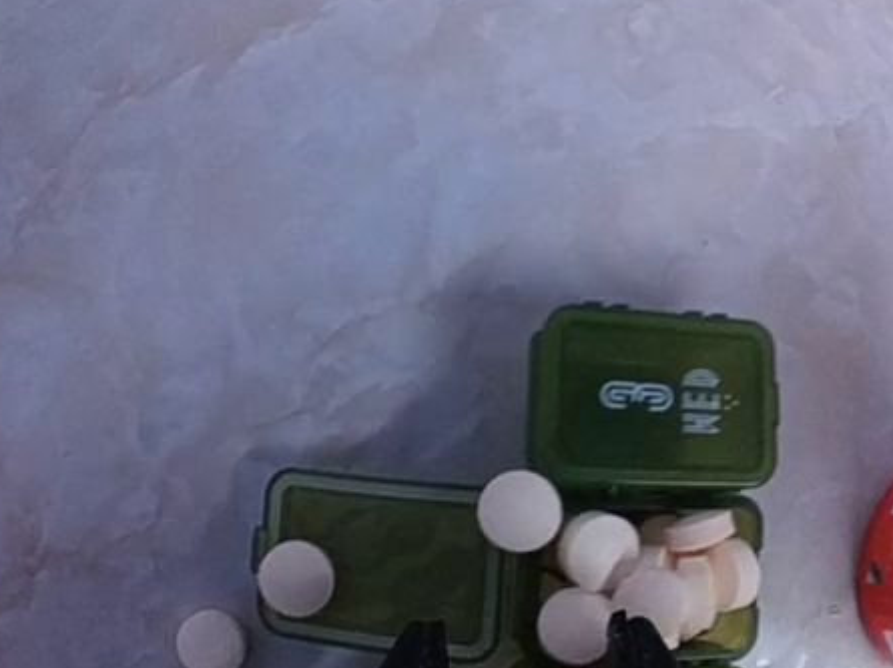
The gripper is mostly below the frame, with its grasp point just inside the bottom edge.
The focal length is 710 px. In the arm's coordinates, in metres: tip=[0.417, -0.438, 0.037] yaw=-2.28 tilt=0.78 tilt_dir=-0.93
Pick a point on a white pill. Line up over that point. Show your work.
White pill: at (518, 508)
Spot straight below the gripper: (519, 642)
Gap right in the picture ≈ -0.001 m
Gap up in the picture ≈ 0.021 m
Picture right, in the arm's axes = (cos(yaw), sin(yaw)) = (cos(-2.28), sin(-2.28)) = (-0.651, -0.759)
Picture up, in the arm's axes = (-sin(yaw), cos(yaw)) = (0.759, -0.651)
Move = gap right × picture right + gap up × picture up = -0.001 × (-0.651, -0.759) + 0.021 × (0.759, -0.651) = (0.017, -0.013) m
New position = tip + move = (0.417, -0.438) + (0.017, -0.013) = (0.434, -0.451) m
Length of the move = √(0.017² + (-0.013)²) = 0.021 m
Lined up already (within 0.02 m)? 0.021 ≥ 0.02, so no
